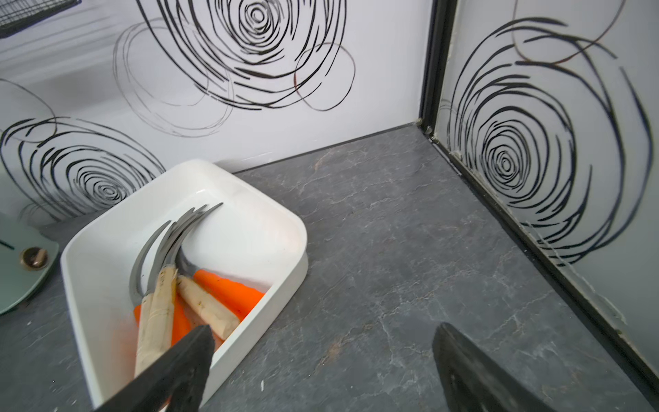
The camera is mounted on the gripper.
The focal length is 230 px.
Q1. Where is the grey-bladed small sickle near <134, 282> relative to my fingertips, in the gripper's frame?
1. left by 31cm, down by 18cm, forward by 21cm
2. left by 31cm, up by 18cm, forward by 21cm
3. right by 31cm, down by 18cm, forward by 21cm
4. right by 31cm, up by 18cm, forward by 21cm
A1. 1

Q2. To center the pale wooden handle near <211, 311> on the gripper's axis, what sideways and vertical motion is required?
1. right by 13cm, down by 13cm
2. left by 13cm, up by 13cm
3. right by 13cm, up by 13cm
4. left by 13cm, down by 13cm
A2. 4

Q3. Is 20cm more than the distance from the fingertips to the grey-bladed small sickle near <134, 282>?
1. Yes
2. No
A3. 2

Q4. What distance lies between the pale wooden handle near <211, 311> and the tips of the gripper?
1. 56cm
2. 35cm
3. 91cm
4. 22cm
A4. 4

